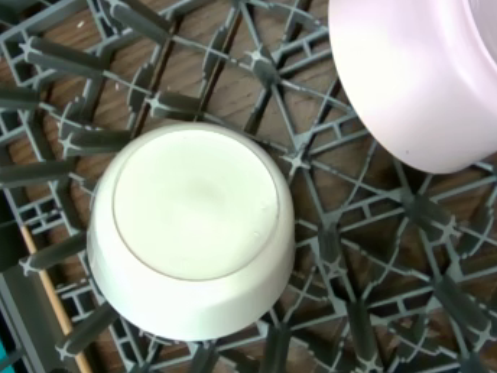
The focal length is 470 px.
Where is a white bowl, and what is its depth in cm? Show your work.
Pixel: (191, 246)
Endpoints: (191, 125), (191, 340)
Size in the image = 340 - 125 = 215 px
Physical size: about 11.0 cm
Distance = focal length * physical size / size in the image = 470 * 11.0 / 215 = 24.0 cm
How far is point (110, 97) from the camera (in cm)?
32.7
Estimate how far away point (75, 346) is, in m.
0.273
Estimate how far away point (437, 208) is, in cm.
23.0
